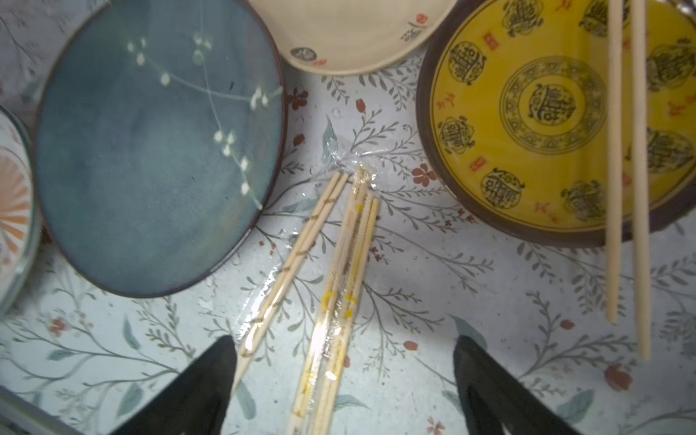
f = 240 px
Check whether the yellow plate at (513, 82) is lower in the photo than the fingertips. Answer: No
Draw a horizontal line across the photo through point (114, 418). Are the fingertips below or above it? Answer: Above
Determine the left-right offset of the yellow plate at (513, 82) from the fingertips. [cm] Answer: Right 10.1 centimeters
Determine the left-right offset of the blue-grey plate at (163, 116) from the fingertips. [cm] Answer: Left 14.6 centimeters
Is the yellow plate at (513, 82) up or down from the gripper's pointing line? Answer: Up
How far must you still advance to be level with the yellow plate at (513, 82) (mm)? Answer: 104 millimeters
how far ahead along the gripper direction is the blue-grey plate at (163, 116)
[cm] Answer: 14.1 centimeters
